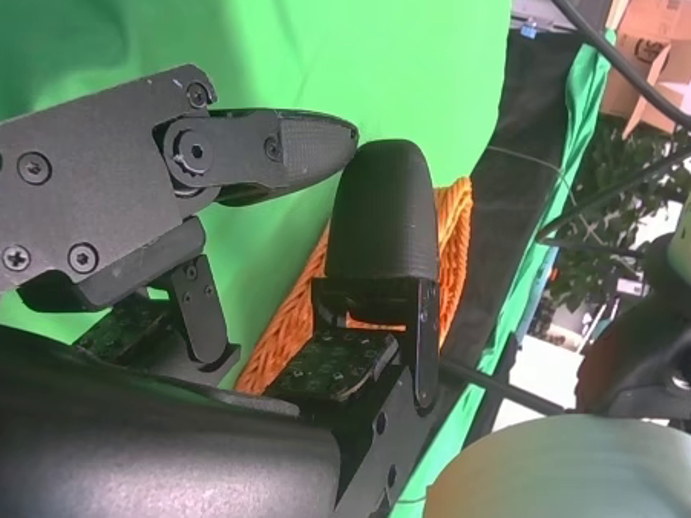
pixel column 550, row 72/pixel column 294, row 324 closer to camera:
pixel column 294, row 324
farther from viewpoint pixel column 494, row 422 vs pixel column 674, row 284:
pixel column 494, row 422
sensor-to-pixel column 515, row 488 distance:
0.298 m
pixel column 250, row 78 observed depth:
0.284 m
